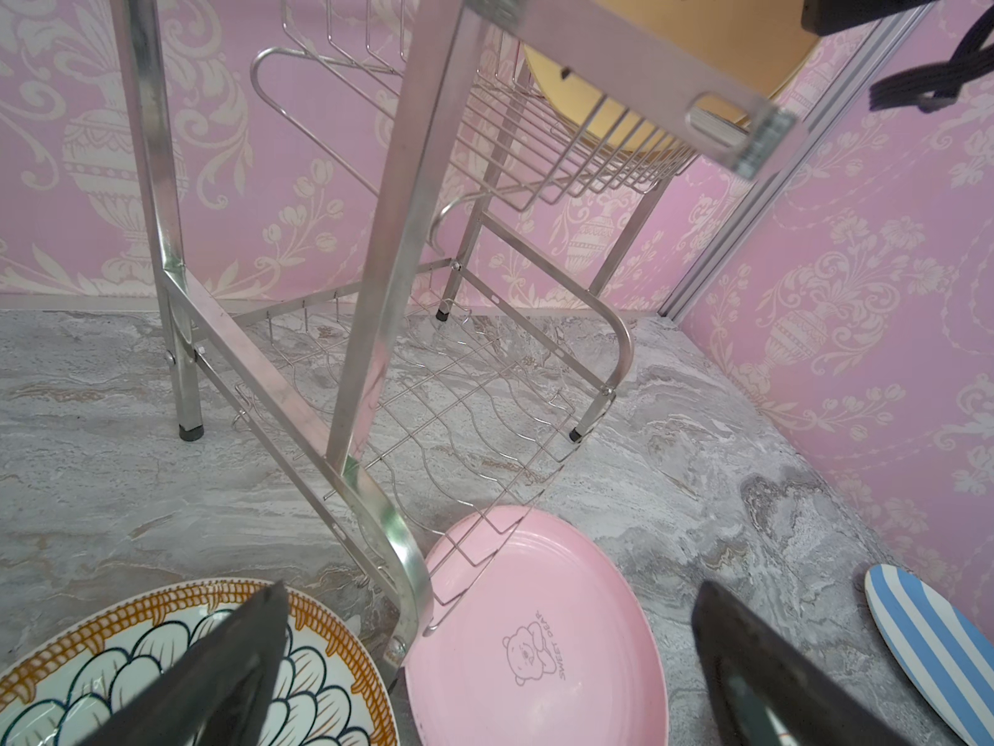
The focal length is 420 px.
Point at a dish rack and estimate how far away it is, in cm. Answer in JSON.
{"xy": [488, 405], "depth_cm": 48.7}
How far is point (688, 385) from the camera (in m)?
0.700
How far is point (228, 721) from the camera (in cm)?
7.8
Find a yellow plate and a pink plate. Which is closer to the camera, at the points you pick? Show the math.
Yellow plate: at (749, 37), depth: about 24.9 cm
Pink plate: at (538, 666), depth: about 31.3 cm
Comparison: 24.9 < 31.3
Closer to the camera: yellow plate
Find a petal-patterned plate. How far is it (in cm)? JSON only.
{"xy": [61, 690], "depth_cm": 20.4}
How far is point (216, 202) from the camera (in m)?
0.399
